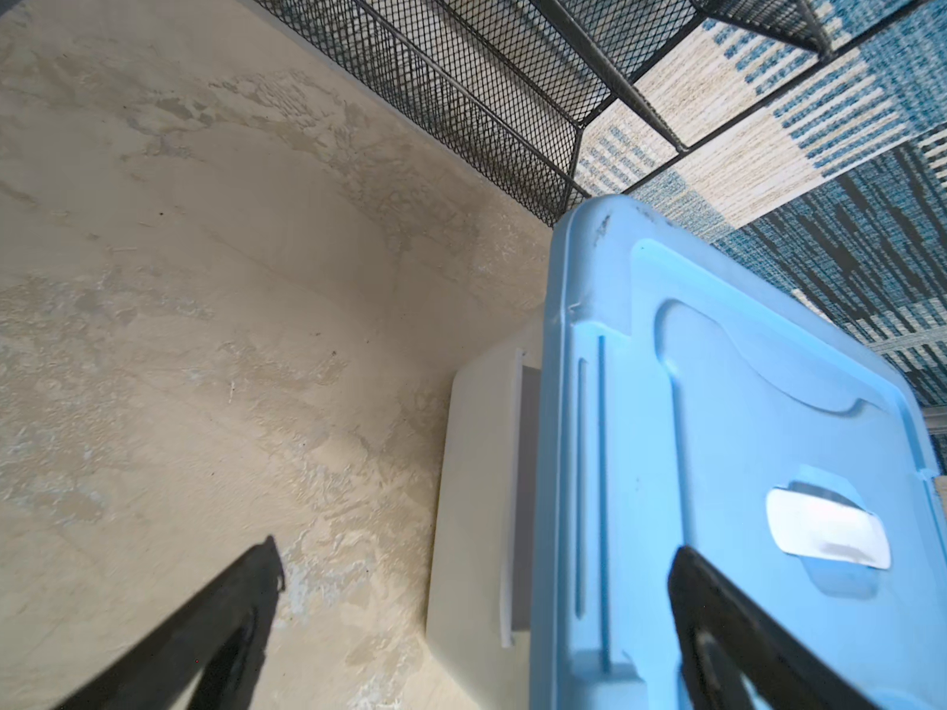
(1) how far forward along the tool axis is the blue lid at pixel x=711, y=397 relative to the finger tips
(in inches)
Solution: 3.5
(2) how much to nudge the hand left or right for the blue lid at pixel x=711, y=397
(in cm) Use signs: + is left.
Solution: -11.1
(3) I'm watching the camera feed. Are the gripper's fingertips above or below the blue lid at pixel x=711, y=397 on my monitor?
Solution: below
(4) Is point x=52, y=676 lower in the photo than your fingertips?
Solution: yes
